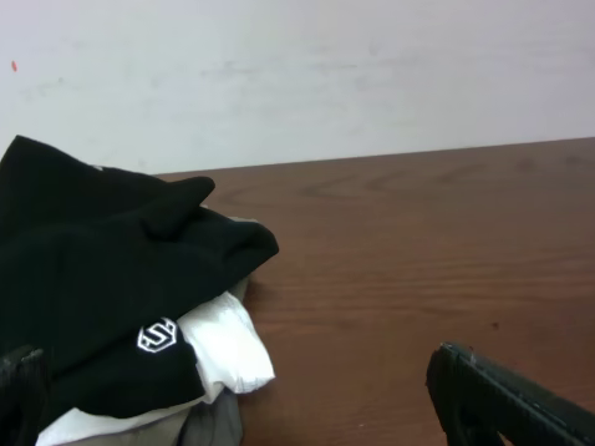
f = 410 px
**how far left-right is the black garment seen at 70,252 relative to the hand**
Left by 8.0 centimetres

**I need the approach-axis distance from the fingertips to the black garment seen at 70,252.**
About 9.5 centimetres

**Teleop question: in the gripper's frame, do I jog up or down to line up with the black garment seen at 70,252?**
Down

